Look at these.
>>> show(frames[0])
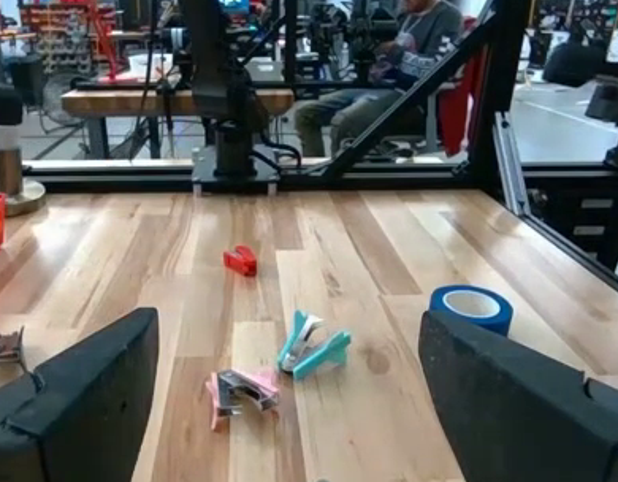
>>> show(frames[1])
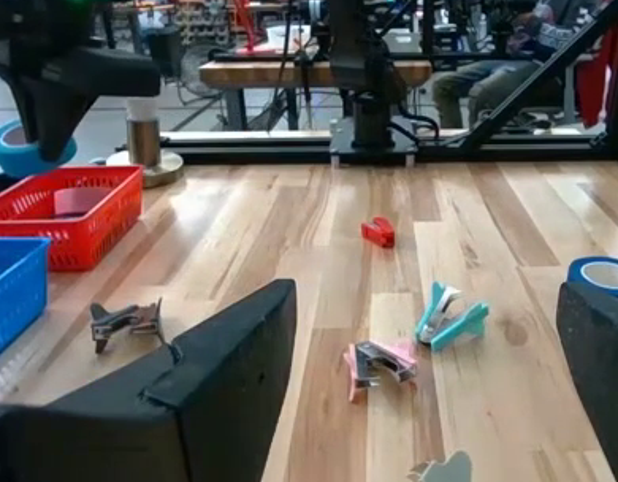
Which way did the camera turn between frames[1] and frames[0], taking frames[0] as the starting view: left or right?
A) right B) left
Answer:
B)
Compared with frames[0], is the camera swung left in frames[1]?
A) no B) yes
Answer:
B)
